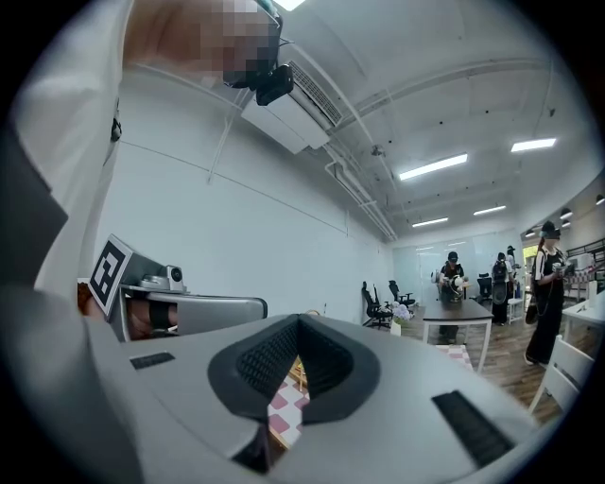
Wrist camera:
Checking: how far is the spot at pixel (327, 268) from my camera right now (metres)? Leave out the unit. -> 2.11
Identify whichever of the spot at pixel (360, 320) and the spot at pixel (228, 115) lies farther from the camera. -> spot at pixel (360, 320)
I'm trying to figure out how much farther back the spot at pixel (421, 271) is than the spot at pixel (368, 187). Any idea (metres)? Leave out the unit. -> 1.19
camera to the spot at pixel (350, 248) distance pls
Use metres. Leave out the unit. -> 2.73
How far is it from the spot at pixel (360, 320) over to the spot at pixel (228, 115) (metres)? Leave out the unit. -> 4.08
